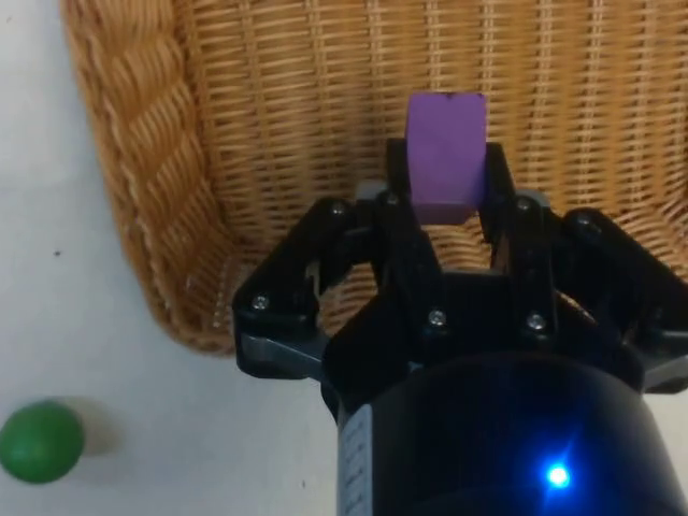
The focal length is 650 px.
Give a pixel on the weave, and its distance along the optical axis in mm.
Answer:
(312,97), 307 mm

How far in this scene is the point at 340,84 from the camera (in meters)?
0.305

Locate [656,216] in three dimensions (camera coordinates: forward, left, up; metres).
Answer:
(0.337, -0.159, 0.027)

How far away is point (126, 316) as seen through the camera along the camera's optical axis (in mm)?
356

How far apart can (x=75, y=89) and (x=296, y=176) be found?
0.359 feet

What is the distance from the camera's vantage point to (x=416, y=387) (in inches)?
4.79

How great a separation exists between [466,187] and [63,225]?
0.223m

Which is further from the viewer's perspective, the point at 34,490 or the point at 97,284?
the point at 34,490

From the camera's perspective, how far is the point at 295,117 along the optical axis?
31.0 cm

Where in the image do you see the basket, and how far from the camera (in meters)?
(285,118), 0.310 meters

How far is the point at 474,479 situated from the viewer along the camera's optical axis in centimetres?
10.3

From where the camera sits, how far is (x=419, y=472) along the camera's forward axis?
107 mm

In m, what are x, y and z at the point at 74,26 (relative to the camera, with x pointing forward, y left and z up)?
(0.223, 0.092, 0.082)

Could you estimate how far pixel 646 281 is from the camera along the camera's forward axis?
0.525ft

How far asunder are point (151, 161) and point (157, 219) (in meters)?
0.023

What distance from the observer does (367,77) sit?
0.305 meters

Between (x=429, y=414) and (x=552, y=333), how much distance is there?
0.034m

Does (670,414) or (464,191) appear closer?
(464,191)

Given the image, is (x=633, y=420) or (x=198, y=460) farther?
(x=198, y=460)
